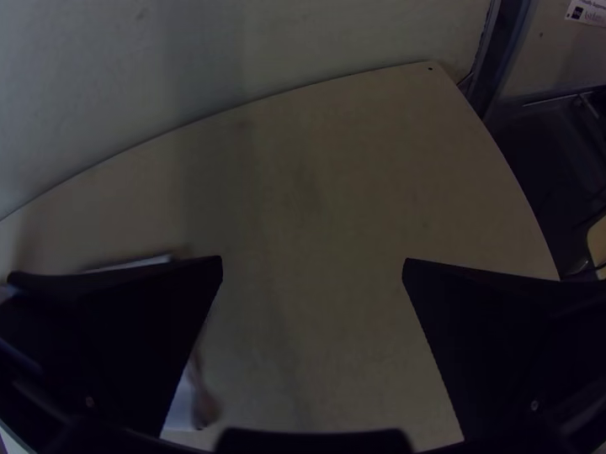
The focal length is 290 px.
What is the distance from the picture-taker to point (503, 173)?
29.0 centimetres

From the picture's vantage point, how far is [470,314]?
0.065m

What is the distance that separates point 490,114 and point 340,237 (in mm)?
523

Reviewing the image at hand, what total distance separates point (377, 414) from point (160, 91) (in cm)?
47.5

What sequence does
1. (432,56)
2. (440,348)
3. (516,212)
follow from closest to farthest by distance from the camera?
(440,348) < (516,212) < (432,56)

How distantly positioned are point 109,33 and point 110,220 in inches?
10.24

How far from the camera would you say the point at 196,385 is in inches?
10.55

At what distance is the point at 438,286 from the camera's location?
0.082m

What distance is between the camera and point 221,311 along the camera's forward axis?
29.3 cm

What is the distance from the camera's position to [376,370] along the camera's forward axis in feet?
0.822

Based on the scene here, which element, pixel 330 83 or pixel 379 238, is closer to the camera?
pixel 379 238

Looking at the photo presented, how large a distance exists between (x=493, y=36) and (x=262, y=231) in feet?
1.589

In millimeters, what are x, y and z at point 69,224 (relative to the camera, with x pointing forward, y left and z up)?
(373, 396, -11)

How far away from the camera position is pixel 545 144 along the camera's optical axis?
1.012 meters

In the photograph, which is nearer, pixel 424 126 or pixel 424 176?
pixel 424 176

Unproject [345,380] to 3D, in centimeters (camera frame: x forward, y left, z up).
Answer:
(25.2, -3.9, -15.1)

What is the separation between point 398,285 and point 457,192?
0.417 ft

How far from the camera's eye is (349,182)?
319 millimetres

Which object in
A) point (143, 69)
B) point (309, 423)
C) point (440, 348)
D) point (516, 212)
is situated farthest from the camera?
point (143, 69)

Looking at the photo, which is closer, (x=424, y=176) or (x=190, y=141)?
(x=424, y=176)

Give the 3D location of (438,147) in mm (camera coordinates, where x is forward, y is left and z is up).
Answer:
(316, -166, 94)

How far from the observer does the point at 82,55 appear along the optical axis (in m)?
0.242

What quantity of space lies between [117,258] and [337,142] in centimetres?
33.1
